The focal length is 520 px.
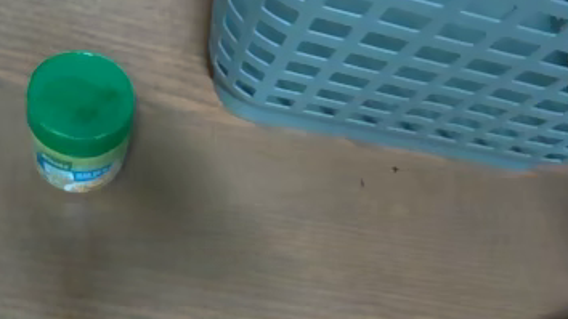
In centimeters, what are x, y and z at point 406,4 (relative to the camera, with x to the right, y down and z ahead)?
(6.5, -8.4, 30.0)

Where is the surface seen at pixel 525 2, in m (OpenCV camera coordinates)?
(0.125, -0.082, 0.298)

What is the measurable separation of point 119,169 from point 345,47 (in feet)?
0.604

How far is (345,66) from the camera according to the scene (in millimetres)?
358

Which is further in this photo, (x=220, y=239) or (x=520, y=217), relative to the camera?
(x=520, y=217)

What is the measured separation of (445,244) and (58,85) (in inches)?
13.16

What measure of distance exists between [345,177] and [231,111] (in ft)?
0.366

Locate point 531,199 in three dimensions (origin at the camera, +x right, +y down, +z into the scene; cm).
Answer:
(22.7, 3.8, 52.0)

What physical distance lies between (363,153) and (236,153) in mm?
117

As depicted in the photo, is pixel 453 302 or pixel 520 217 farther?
pixel 520 217

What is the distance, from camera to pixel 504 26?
1.037ft

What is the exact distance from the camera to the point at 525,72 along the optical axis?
37.7cm

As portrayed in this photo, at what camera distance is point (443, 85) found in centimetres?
38.0

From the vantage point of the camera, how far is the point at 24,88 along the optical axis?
15.10 inches

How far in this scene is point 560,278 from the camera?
1.603ft

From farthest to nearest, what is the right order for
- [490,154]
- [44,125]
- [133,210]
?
1. [490,154]
2. [133,210]
3. [44,125]

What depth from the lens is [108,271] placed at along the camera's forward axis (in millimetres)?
345

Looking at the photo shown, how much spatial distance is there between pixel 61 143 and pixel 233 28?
13.9 centimetres

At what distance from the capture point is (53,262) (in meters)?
0.334

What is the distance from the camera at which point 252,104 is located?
42.2cm

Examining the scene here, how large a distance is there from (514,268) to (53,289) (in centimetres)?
37.9

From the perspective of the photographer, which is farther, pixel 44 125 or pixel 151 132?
pixel 151 132

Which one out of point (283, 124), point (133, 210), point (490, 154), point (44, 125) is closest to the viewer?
point (44, 125)
